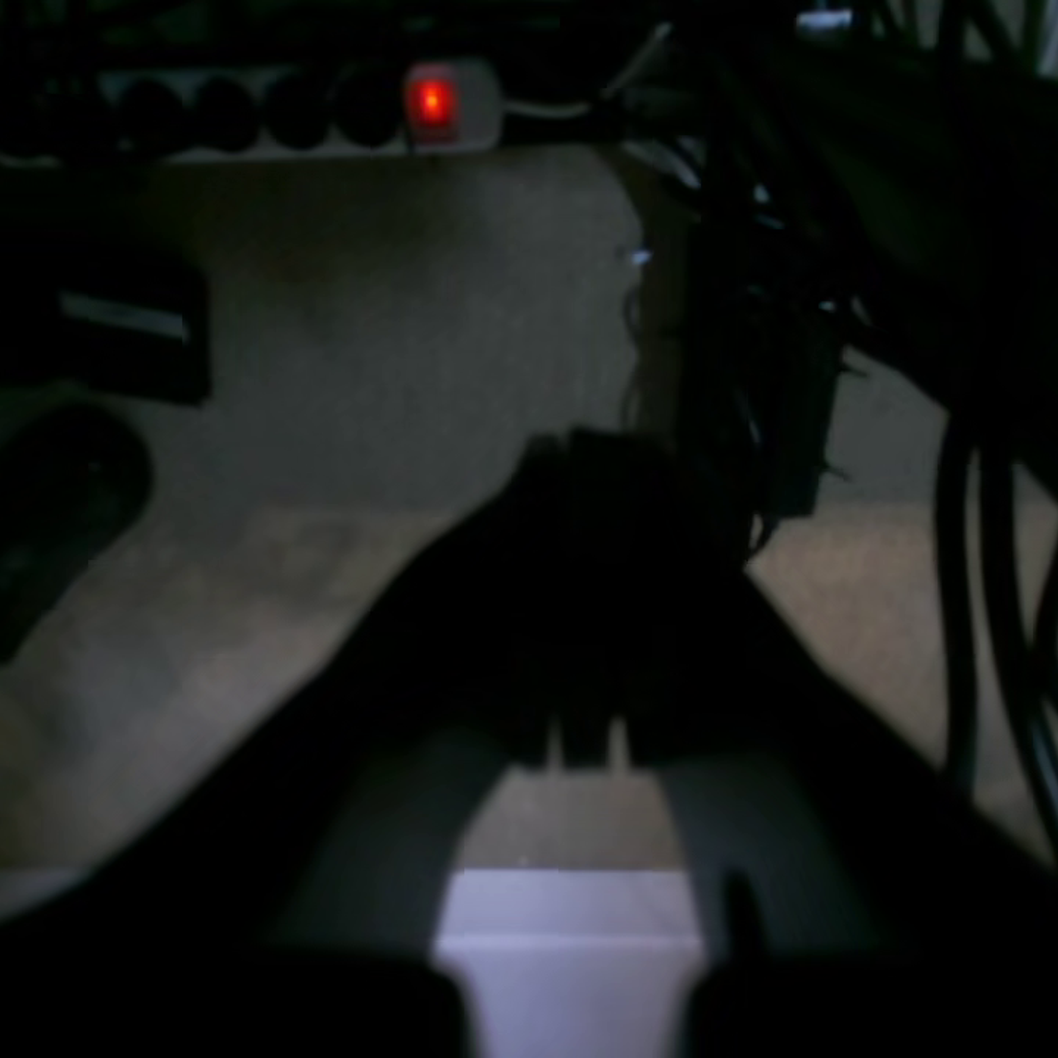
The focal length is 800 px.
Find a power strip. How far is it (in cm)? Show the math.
Position in the image: (309, 109)
Edge pixels: (112, 118), (504, 105)
Apparent span = √((504 − 112)² + (118 − 105)²) = 392 px
True span ≈ 23.4 cm
Depth = focal length × true span / apparent span = 800 × 23.4 / 392 = 47.8 cm
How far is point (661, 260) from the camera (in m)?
0.635
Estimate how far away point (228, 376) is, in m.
0.684
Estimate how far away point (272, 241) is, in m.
0.620
